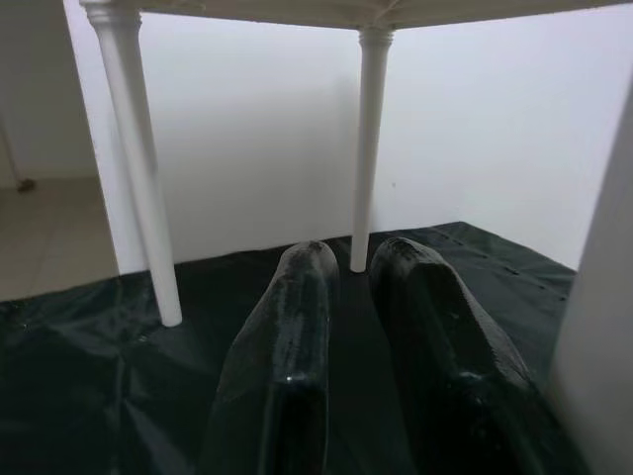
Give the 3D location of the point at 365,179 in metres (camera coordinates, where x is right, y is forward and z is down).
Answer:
(0.063, 0.557, -0.079)

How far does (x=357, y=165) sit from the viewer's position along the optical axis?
1.817ft

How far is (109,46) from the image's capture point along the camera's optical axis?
0.311m

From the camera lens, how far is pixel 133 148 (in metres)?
0.350

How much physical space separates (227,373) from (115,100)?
337 mm

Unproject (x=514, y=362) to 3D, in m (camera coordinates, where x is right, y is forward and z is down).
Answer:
(0.030, 0.061, 0.019)

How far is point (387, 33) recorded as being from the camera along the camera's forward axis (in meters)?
0.444

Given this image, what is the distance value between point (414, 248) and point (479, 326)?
26mm

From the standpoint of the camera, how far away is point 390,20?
376 mm

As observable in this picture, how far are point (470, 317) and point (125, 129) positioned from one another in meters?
0.351

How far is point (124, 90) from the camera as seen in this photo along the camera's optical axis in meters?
0.327

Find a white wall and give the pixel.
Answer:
[248,129]

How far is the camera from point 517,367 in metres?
0.061

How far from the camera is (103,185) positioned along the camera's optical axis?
21.40 inches
